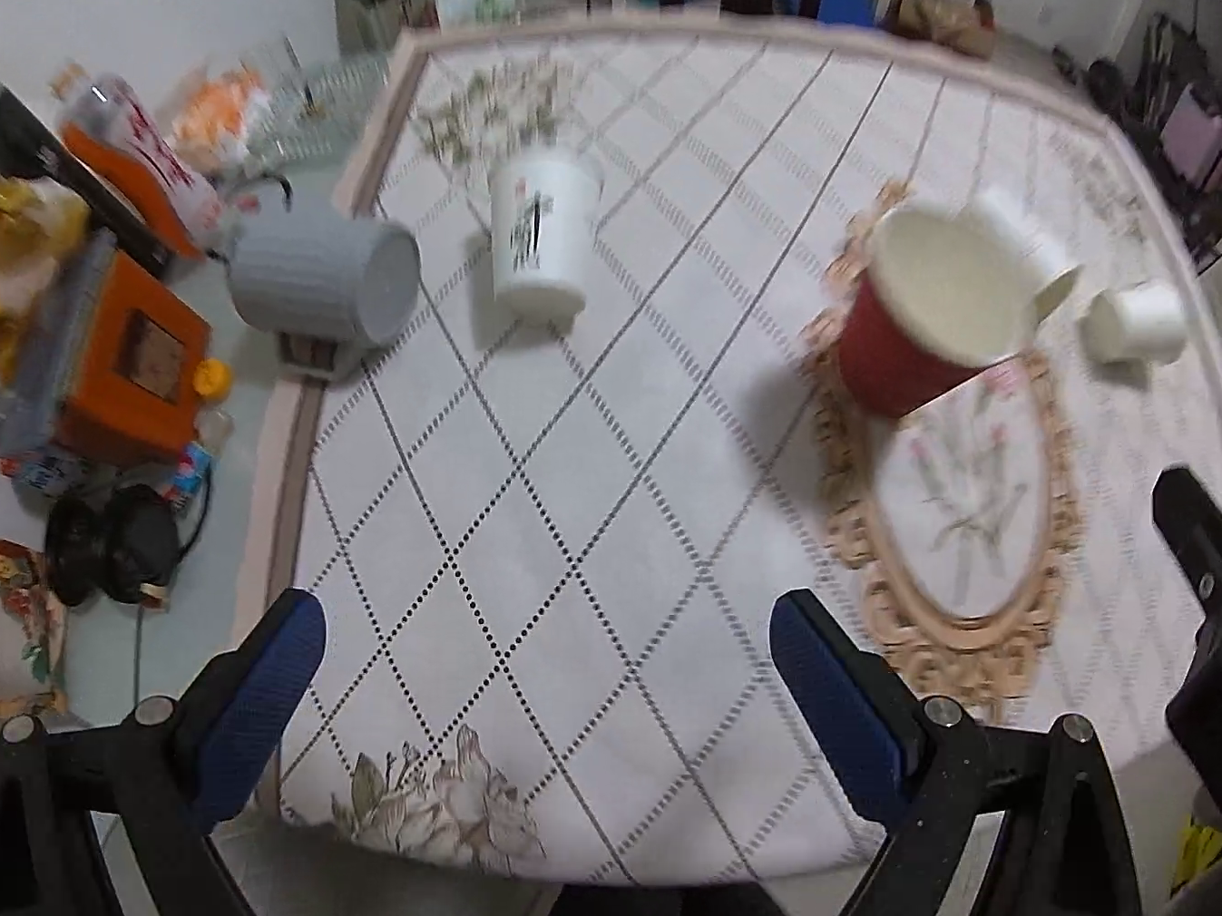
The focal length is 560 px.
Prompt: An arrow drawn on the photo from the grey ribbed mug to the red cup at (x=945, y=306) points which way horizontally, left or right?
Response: right

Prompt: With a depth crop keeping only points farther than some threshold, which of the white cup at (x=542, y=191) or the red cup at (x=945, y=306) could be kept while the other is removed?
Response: the white cup

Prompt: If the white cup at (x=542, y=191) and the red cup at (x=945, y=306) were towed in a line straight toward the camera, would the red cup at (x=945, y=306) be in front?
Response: yes

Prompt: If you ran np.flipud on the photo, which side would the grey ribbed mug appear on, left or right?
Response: left

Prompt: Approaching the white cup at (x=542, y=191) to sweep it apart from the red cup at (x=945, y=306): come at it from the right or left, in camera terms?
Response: right

